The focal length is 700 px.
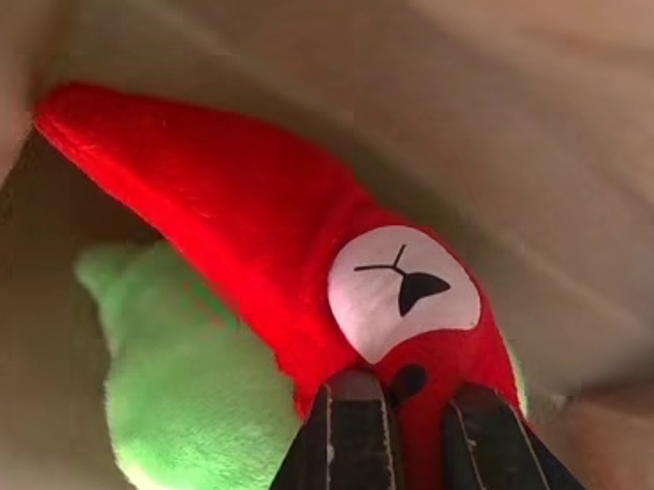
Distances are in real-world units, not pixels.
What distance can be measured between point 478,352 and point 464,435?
1.02 inches

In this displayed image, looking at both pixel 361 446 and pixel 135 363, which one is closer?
pixel 361 446

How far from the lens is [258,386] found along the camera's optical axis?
0.435 feet

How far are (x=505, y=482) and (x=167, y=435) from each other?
0.277 ft

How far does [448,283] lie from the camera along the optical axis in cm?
11.1

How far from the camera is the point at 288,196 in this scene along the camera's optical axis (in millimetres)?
129

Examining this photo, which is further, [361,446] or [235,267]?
[235,267]

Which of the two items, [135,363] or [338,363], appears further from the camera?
[135,363]

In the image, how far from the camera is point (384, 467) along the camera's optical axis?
2.73 inches

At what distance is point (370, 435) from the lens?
0.074 m

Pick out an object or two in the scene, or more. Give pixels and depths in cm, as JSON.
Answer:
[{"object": "red chili-shaped plush toy", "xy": [303, 267], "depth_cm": 11.8}, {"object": "lime-green plush blob", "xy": [183, 400], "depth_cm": 13.6}]

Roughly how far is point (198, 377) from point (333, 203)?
4.4 centimetres

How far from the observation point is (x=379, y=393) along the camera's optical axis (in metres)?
0.084

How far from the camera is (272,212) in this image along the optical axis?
0.125m

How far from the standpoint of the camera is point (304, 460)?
0.073 m

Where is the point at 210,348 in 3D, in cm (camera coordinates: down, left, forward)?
(2.1, 2.3, 13.9)

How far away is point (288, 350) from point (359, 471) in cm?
4.6

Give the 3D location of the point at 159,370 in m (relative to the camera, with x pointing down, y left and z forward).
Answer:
(0.026, 0.034, 0.143)
